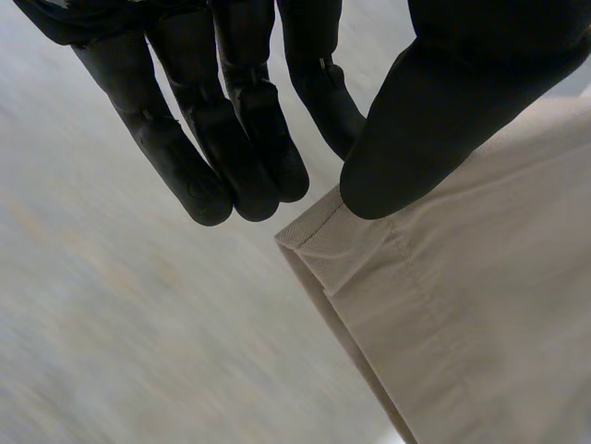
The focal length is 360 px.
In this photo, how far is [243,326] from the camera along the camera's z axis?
52.2cm

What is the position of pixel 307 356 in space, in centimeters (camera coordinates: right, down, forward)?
(1.6, 19.2, 52.9)

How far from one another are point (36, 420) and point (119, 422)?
104 millimetres

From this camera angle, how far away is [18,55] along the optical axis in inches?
20.73

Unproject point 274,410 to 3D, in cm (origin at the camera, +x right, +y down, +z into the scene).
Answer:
(-3.1, 26.3, 51.2)

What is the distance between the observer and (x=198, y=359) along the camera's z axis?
0.506 meters

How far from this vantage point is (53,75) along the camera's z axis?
1.746ft

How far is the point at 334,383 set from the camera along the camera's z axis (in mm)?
529

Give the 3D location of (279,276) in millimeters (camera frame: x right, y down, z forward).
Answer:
(-25, 76, 538)

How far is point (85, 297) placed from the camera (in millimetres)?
498

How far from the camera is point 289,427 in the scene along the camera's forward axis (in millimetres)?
512

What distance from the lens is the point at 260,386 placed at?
0.514 m

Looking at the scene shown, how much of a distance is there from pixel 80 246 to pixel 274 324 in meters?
0.296

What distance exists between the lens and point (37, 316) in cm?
48.7

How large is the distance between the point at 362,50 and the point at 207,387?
0.592 m

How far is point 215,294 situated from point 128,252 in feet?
0.448

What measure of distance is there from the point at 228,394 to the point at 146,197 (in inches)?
12.00

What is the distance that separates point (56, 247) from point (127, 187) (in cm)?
12.6
